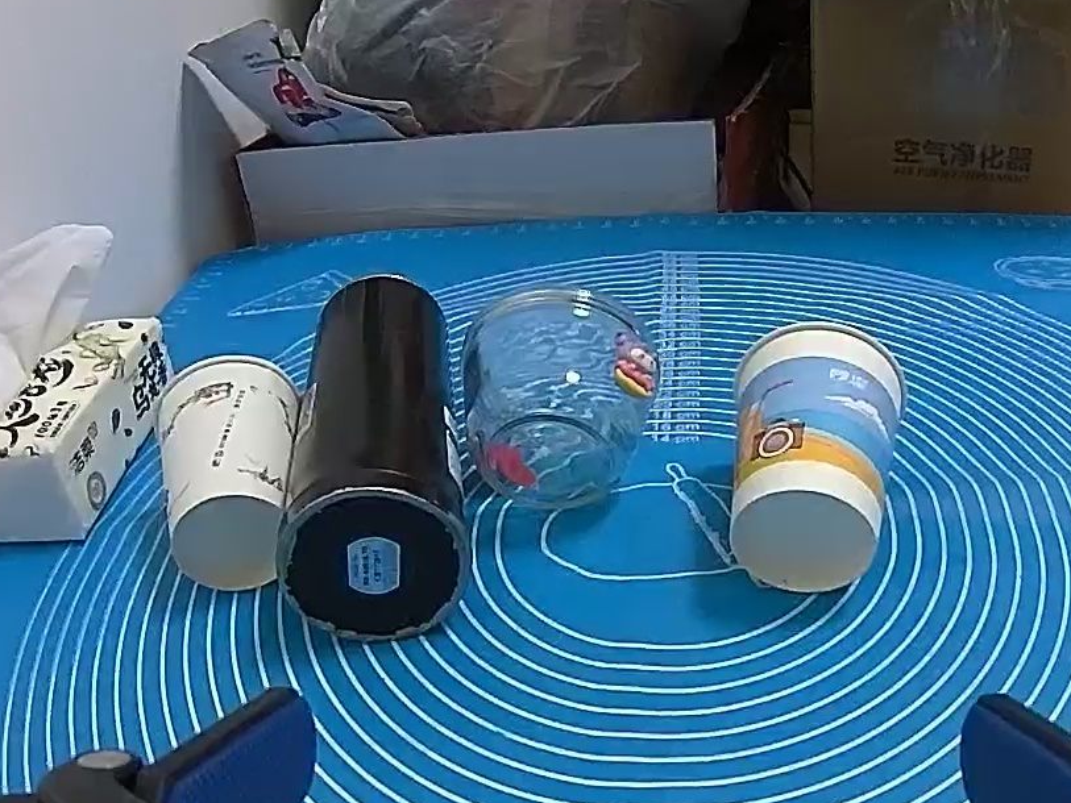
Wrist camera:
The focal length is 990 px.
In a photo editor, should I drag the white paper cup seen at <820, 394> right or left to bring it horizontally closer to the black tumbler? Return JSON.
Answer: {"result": "left"}
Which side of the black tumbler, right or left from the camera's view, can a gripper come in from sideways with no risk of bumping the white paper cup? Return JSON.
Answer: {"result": "left"}
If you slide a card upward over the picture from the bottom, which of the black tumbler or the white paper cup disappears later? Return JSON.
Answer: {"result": "the white paper cup"}
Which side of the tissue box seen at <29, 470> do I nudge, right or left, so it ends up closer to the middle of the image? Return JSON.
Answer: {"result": "left"}
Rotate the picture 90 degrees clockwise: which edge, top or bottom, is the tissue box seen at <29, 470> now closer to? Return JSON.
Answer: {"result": "top"}
